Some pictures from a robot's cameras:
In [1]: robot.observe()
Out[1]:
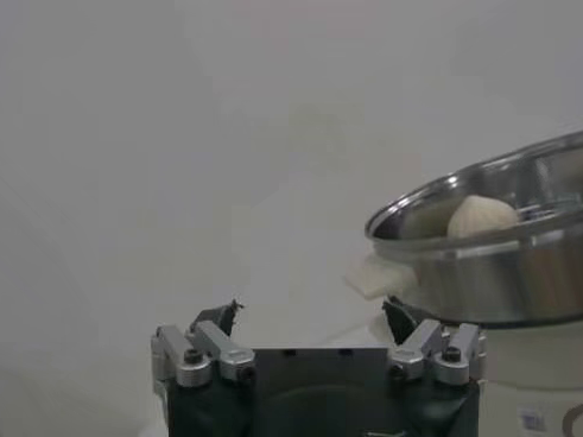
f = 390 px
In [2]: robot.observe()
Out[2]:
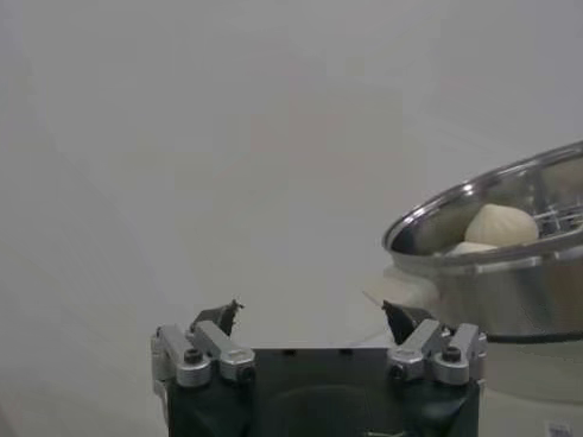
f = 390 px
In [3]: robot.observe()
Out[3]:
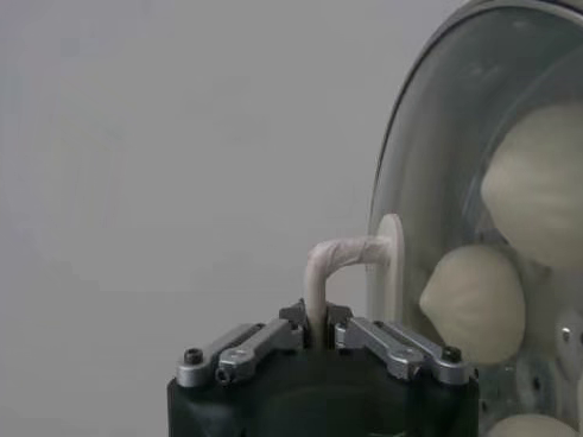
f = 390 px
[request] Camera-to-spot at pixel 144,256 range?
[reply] 46.1cm
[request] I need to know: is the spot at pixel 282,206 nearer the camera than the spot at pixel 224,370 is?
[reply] no
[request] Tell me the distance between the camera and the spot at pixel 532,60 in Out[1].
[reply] 65.5cm
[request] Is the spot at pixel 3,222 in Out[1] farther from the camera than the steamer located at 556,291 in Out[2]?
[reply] yes
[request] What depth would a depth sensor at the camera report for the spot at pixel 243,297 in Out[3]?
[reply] 47.7cm
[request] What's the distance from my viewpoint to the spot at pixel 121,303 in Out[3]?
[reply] 46.1cm
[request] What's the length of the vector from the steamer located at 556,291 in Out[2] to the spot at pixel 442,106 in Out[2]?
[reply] 45.4cm
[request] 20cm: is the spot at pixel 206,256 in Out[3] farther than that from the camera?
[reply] yes
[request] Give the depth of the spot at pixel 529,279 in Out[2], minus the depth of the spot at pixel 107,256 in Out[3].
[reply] -18.9cm
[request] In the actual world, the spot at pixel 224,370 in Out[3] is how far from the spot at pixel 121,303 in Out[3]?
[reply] 36.1cm
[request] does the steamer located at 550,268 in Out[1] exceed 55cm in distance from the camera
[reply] no
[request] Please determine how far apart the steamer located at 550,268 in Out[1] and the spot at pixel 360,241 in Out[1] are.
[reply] 42.4cm
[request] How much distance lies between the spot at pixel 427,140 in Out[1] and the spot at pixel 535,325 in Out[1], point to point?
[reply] 44.2cm
